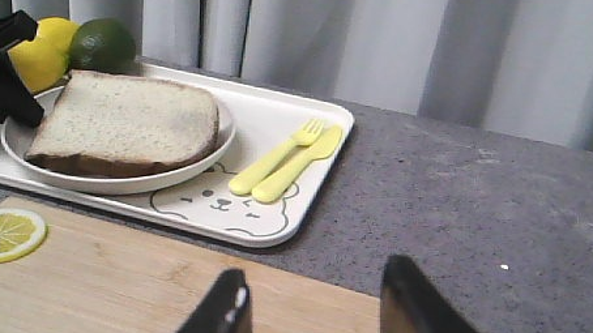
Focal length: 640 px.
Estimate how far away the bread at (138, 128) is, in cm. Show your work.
Real size ≈ 13.9 cm
Edge pixels: (45, 118), (216, 138)
Size in pixels = √((216 − 45)² + (138 − 118)²) = 172 px
Depth = focal length × real size ÷ size in pixels = 640 × 13.9 ÷ 172 = 51.7 cm
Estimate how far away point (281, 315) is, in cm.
39.9
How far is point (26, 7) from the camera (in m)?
0.844
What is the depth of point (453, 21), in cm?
69.9
